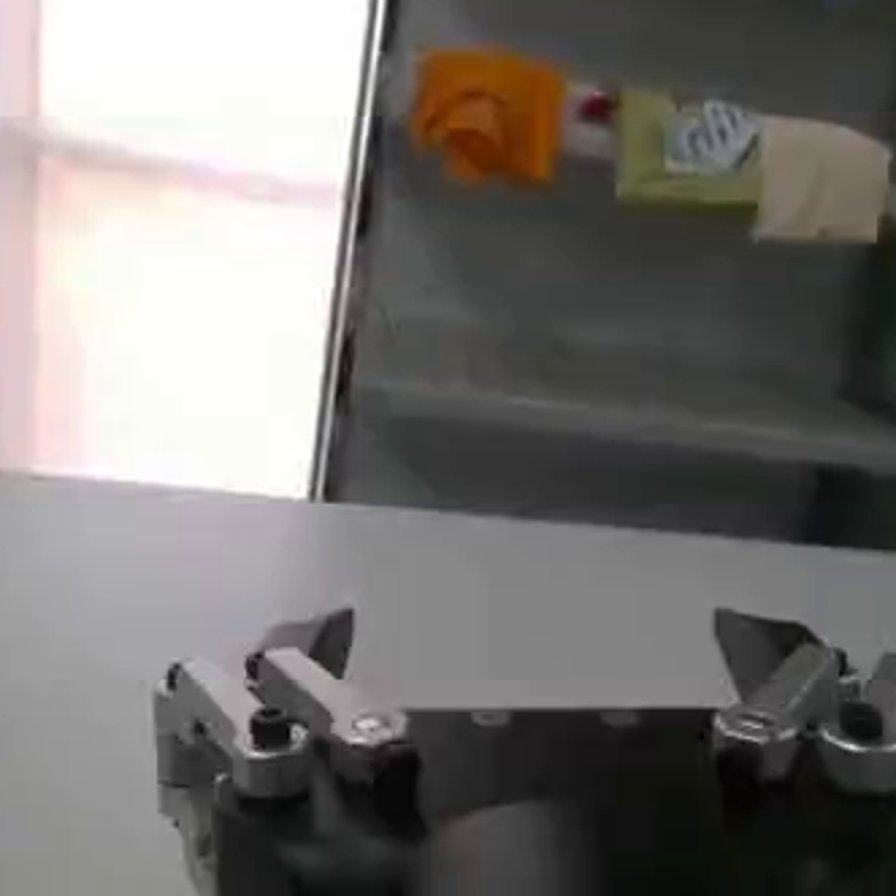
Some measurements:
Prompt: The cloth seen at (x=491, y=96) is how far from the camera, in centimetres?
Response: 107.5 centimetres from the camera.

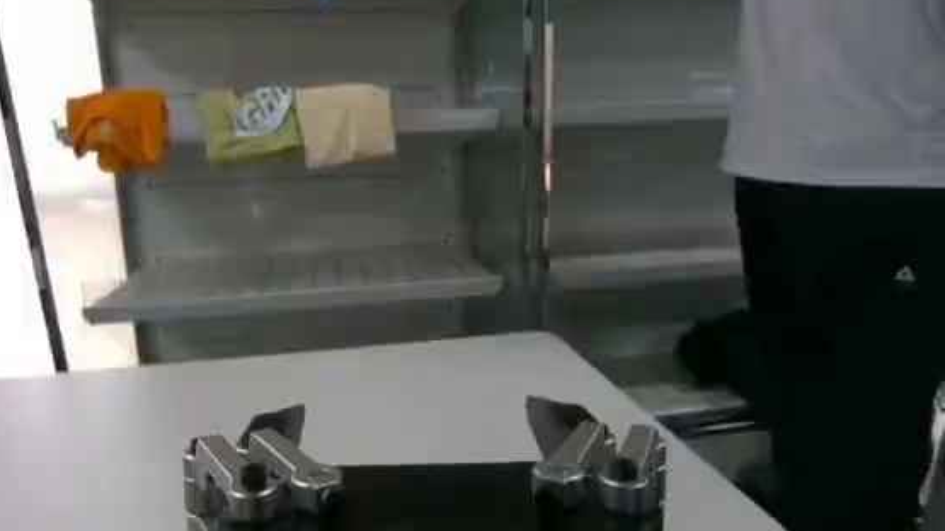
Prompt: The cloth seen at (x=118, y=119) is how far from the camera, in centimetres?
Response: 108.8 centimetres from the camera.

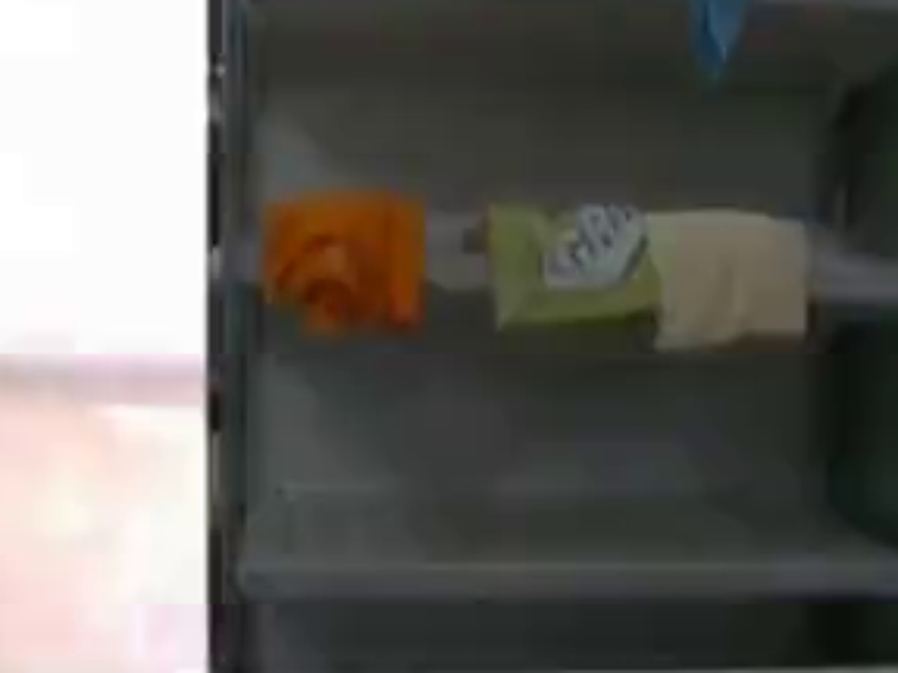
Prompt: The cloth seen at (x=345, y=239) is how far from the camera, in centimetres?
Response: 115.6 centimetres from the camera.

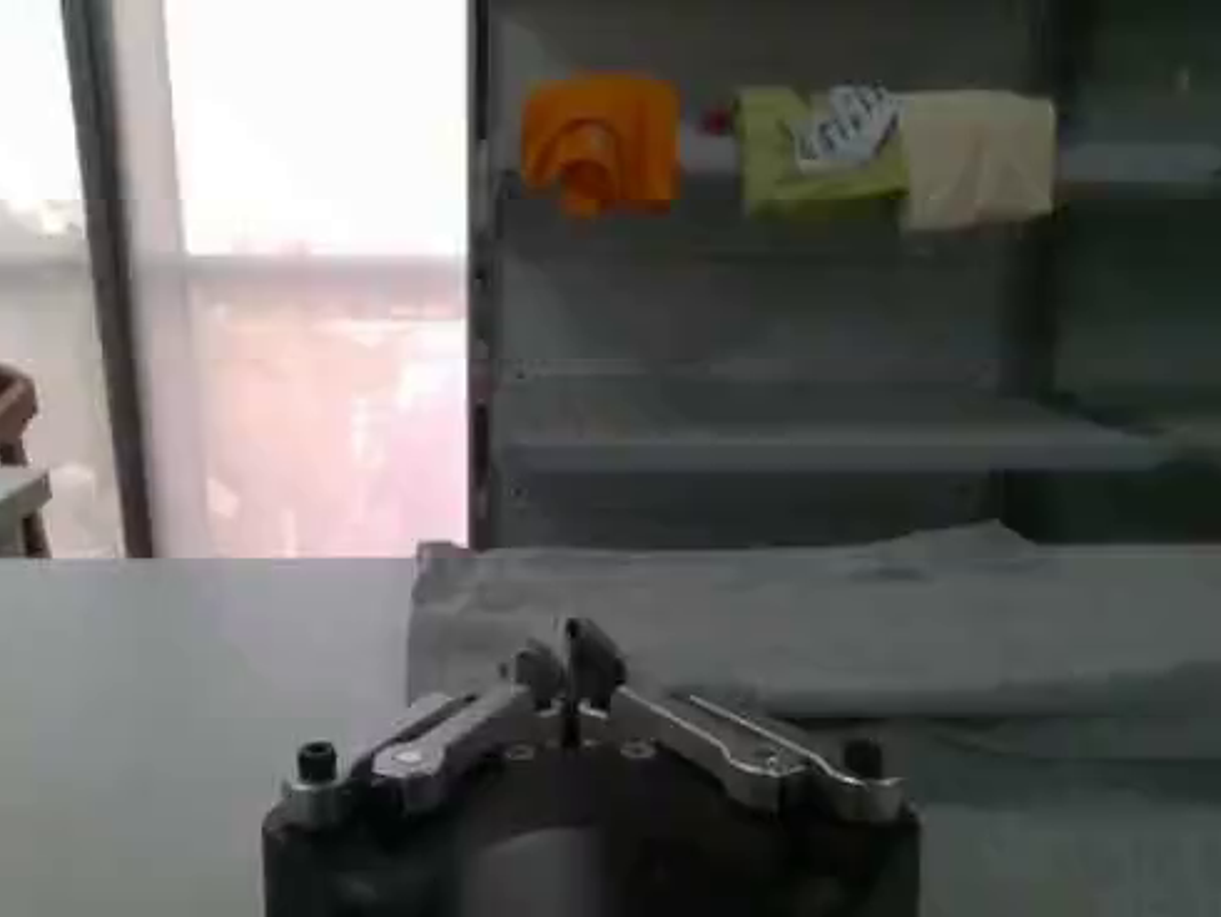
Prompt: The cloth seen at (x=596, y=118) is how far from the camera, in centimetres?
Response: 93.5 centimetres from the camera.

